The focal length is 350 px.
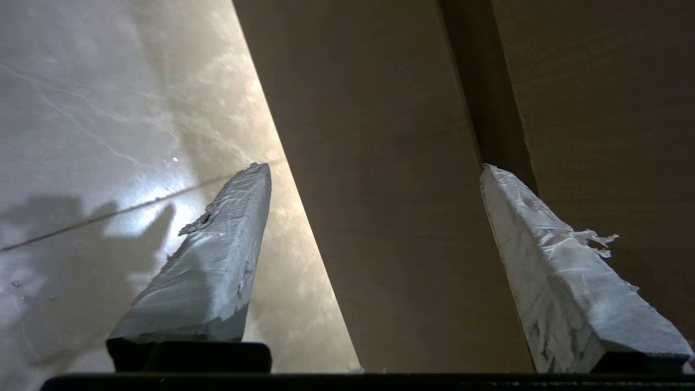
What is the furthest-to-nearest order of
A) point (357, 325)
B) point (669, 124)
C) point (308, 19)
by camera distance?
point (357, 325), point (308, 19), point (669, 124)

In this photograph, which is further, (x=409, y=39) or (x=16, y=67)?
(x=16, y=67)

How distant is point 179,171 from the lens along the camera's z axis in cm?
53.6

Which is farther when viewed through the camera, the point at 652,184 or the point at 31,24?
the point at 31,24

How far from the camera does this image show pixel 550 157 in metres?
0.167

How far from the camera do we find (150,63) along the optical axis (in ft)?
1.706

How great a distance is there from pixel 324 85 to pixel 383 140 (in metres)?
0.082

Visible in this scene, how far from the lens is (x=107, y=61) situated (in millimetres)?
490

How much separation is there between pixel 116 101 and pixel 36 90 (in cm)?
8.6

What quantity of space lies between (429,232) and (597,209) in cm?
12.2

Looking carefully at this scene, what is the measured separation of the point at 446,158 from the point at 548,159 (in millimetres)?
69

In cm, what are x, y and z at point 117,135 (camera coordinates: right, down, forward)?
(-33.2, -8.9, 49.3)

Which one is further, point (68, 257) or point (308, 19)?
point (68, 257)

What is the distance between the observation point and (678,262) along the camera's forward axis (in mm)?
139

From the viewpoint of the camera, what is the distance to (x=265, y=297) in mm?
599

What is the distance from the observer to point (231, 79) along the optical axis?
0.584 meters

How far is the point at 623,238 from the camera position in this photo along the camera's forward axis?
152 mm

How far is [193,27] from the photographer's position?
0.556 meters

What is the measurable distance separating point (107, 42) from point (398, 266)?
512mm

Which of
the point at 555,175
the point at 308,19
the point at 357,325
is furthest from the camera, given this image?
the point at 357,325

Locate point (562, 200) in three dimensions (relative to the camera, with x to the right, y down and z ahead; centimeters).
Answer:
(10.2, 0.1, 16.8)

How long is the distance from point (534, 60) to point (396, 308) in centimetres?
25.0

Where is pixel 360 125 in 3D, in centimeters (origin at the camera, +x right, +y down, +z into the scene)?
(0.8, -5.9, 28.6)
